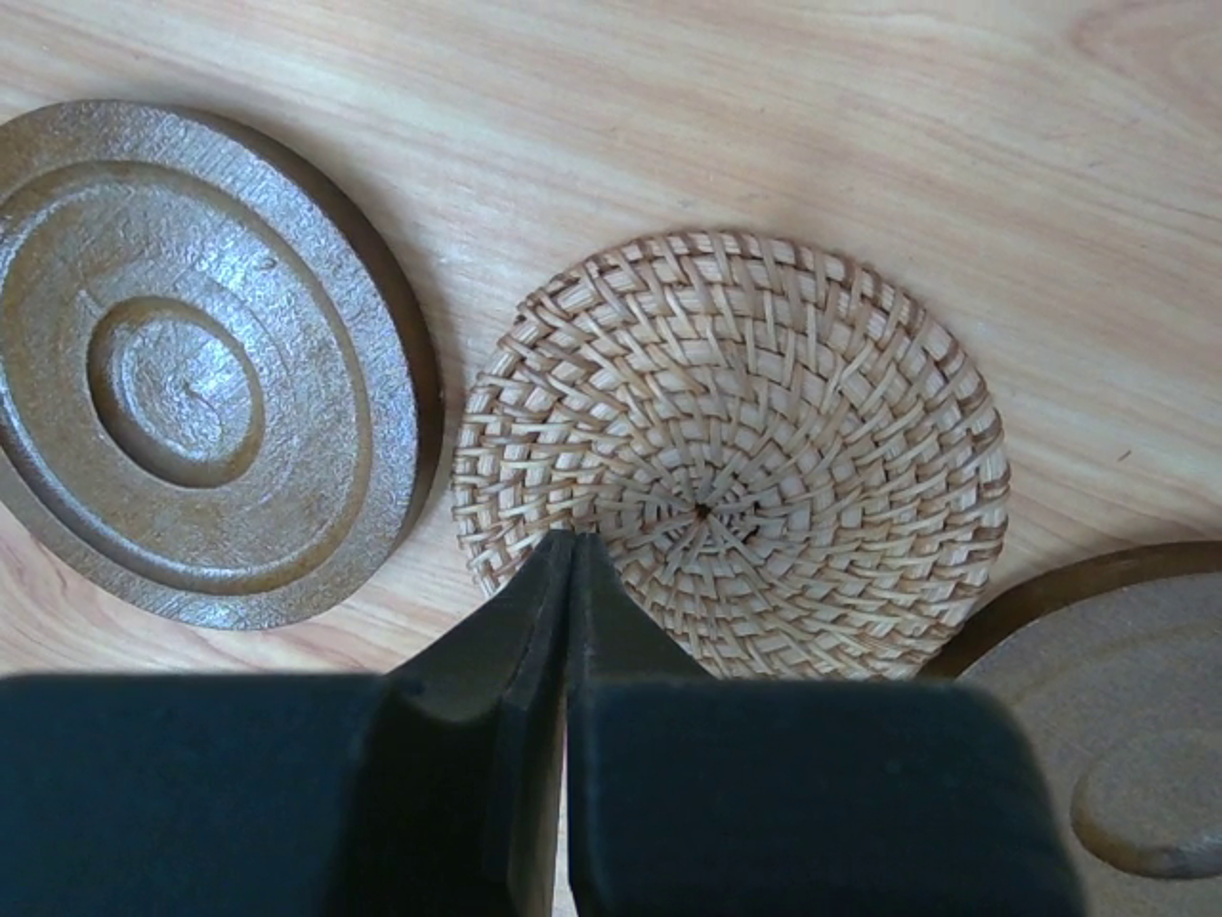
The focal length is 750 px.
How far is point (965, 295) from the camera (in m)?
0.127
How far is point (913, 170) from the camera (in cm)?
12.2
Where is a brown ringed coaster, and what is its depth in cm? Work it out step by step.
Position in the image: (222, 392)
Endpoints: (220, 119), (220, 625)
Span in the image = 625 - 119 = 506 px
True span ≈ 10.7 cm
Distance from the camera = focal length × true span / span in the image = 750 × 10.7 / 506 = 15.9 cm
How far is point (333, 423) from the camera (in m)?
0.146
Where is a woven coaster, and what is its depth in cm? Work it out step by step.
Position in the image: (736, 405)
Endpoints: (489, 363), (1001, 544)
Span in the image = √((1001 - 489)² + (544 - 363)²) = 543 px
True span ≈ 10.1 cm
Distance from the camera = focal length × true span / span in the image = 750 × 10.1 / 543 = 14.0 cm
